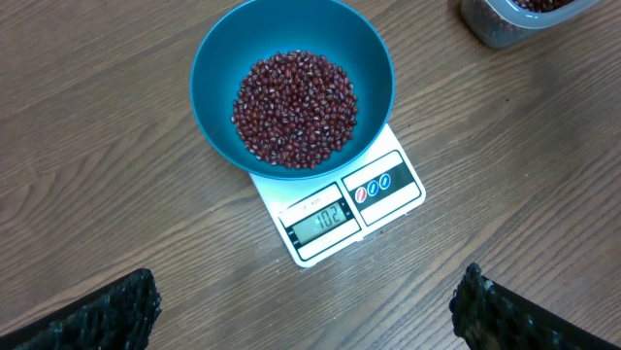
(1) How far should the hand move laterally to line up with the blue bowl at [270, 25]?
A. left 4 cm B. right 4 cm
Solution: A.
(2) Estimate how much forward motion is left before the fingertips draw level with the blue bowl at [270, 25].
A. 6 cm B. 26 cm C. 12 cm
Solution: B.
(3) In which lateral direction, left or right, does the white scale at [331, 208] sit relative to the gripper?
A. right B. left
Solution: A.
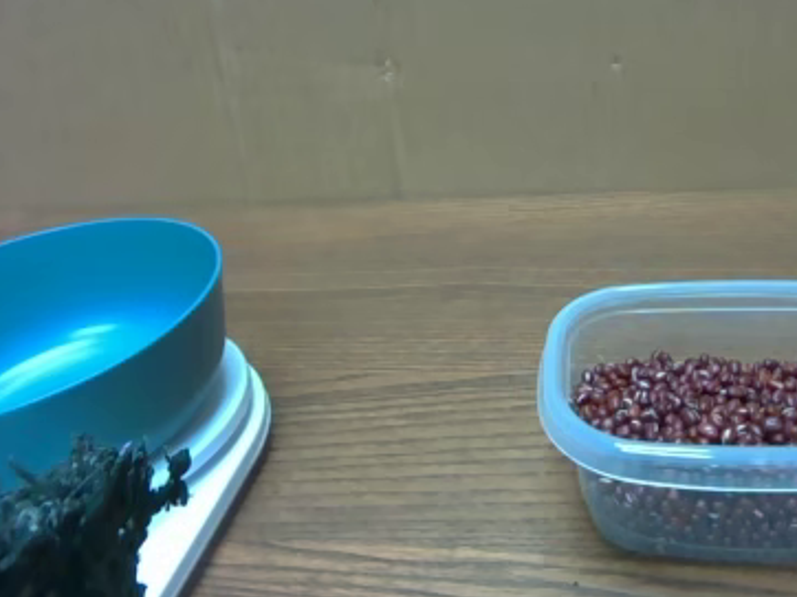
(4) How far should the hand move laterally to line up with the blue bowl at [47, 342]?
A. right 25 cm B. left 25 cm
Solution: B.
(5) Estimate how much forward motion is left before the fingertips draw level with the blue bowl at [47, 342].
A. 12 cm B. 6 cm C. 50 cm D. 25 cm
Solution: D.
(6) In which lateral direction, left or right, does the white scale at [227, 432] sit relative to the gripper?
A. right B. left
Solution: B.
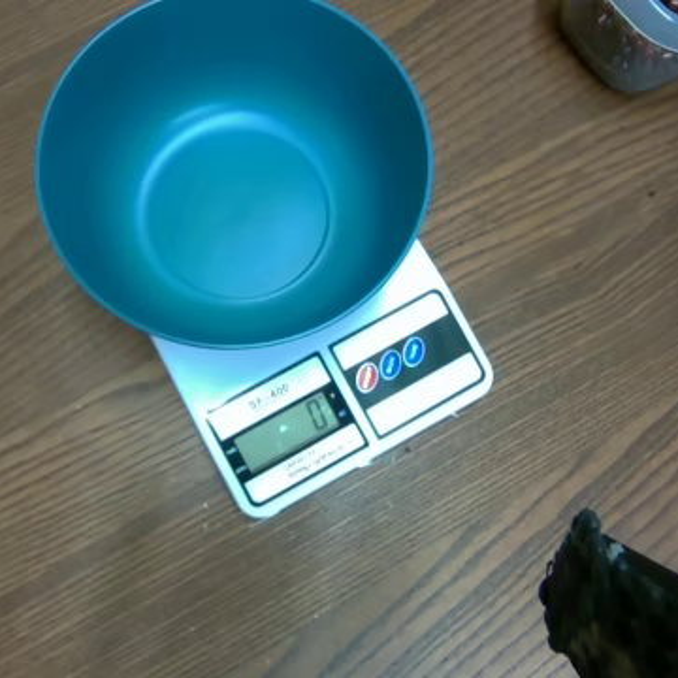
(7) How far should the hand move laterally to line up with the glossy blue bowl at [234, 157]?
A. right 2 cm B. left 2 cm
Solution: B.
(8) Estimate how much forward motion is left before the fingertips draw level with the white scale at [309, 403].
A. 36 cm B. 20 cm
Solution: B.
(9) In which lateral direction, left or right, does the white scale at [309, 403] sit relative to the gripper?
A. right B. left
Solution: A.
